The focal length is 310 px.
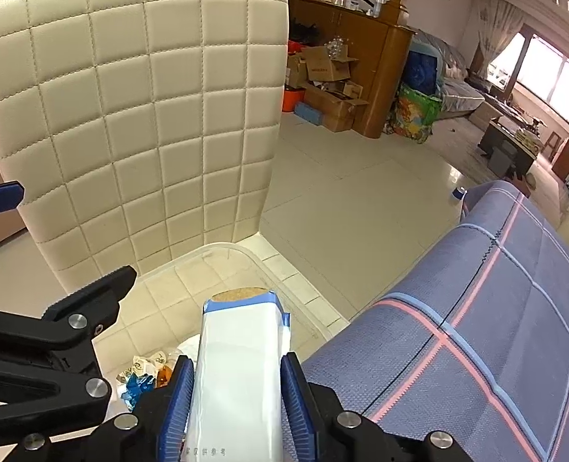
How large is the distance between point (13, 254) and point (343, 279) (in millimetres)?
1403

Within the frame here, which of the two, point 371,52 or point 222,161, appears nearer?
point 222,161

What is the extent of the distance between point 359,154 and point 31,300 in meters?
1.92

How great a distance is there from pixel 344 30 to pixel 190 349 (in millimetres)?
2207

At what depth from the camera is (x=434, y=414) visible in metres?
0.15

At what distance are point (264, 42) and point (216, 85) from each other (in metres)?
0.09

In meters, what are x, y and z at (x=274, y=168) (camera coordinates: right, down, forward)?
(-0.047, -0.334, 1.645)

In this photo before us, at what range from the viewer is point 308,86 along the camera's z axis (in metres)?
2.04

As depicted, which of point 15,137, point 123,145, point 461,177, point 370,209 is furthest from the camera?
point 461,177

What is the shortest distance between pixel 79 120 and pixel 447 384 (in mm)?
402

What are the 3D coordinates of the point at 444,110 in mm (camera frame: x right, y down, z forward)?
(1725, -1332, 2870)

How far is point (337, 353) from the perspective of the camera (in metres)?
0.18

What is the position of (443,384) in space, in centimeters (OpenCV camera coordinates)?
(10.4, 8.9, 16.1)

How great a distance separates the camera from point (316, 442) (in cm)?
6.5

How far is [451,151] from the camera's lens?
2478mm

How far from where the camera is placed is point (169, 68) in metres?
0.31

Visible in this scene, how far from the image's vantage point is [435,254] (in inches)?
10.35

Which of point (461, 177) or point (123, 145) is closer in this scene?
point (123, 145)

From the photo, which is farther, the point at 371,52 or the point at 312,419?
the point at 371,52

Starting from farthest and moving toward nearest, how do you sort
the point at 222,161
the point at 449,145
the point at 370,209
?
1. the point at 449,145
2. the point at 370,209
3. the point at 222,161

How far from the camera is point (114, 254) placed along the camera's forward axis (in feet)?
1.36

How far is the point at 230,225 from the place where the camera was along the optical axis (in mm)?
563

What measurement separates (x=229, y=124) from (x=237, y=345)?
1.204ft
